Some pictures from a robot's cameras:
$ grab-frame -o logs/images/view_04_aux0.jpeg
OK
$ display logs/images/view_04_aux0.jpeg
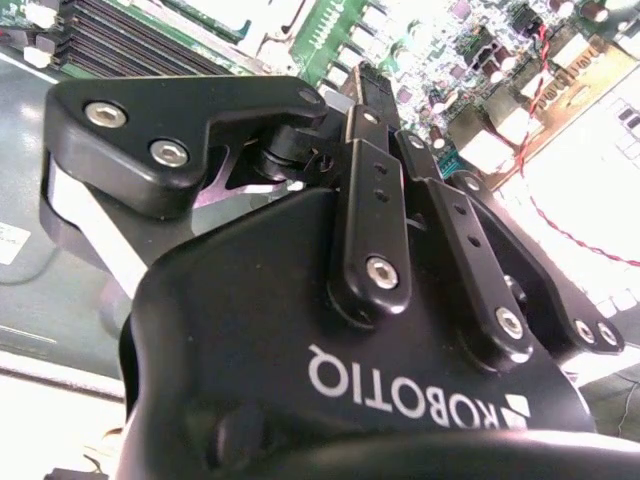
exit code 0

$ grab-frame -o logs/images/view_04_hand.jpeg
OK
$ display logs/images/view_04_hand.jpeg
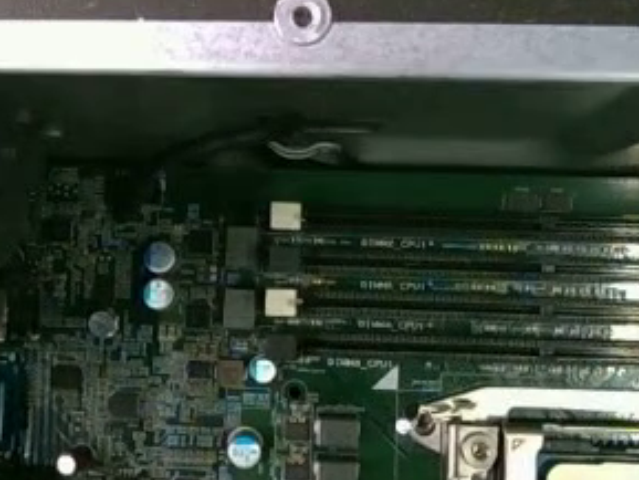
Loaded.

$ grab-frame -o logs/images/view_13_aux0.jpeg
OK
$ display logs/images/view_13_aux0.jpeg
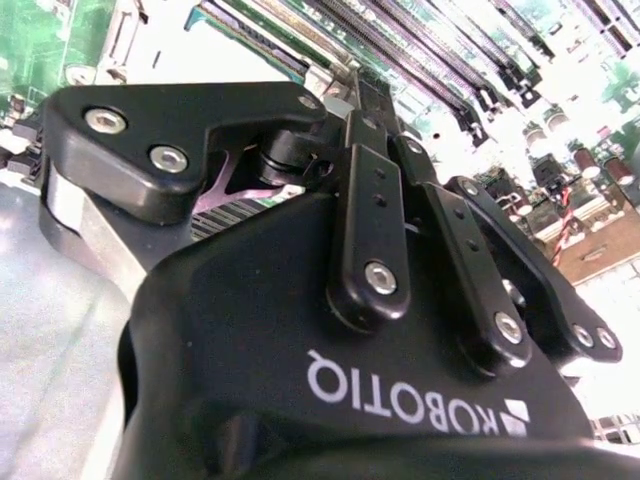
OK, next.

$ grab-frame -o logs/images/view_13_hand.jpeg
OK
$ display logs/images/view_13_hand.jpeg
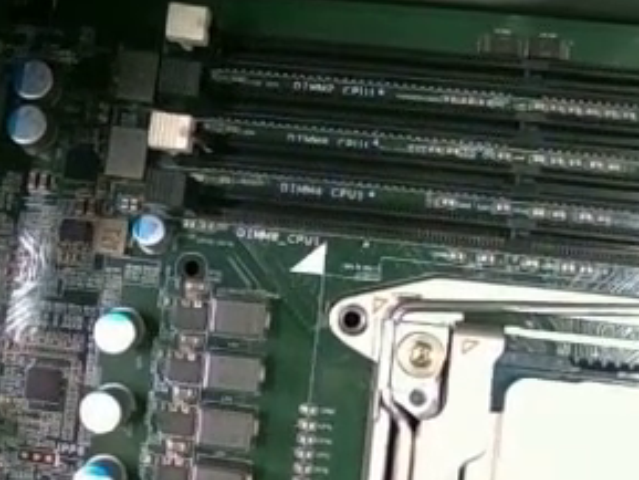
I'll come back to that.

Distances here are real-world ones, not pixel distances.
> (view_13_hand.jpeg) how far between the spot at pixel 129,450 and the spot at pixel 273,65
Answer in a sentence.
Taking depth into account, the spot at pixel 129,450 and the spot at pixel 273,65 are 8.0cm apart.
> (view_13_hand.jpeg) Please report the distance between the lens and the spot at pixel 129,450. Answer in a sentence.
From where the picture was taken, the spot at pixel 129,450 is about 16.9cm away.
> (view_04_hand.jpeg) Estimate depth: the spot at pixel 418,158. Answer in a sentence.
Judging by eye, the spot at pixel 418,158 is 21.5cm from the camera.
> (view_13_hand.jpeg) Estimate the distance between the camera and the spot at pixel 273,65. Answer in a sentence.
From where the picture was taken, the spot at pixel 273,65 is about 17.2cm away.
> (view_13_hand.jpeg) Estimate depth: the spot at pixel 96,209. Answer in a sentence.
Relative to the camera, the spot at pixel 96,209 sits at a depth of 17.2cm.
